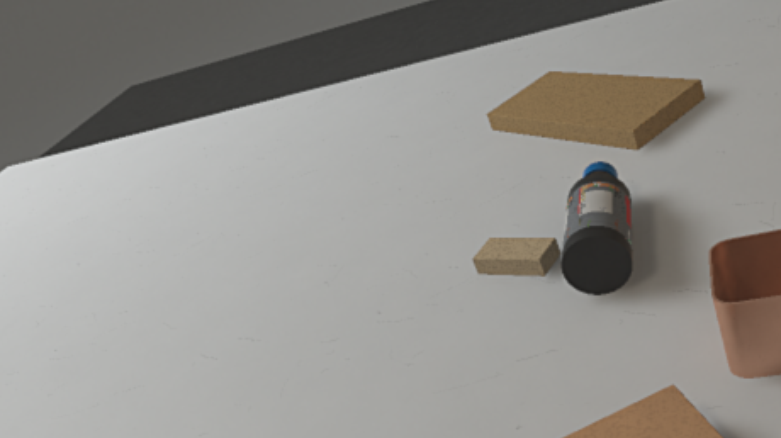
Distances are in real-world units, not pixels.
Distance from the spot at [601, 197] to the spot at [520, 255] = 8.2 centimetres
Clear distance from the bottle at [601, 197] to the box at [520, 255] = 1.3 centimetres
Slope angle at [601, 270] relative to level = 90 degrees
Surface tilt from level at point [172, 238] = 0 degrees
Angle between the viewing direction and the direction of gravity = 66 degrees
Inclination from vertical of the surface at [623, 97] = 90 degrees
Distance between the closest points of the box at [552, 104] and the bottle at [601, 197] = 8.6 centimetres
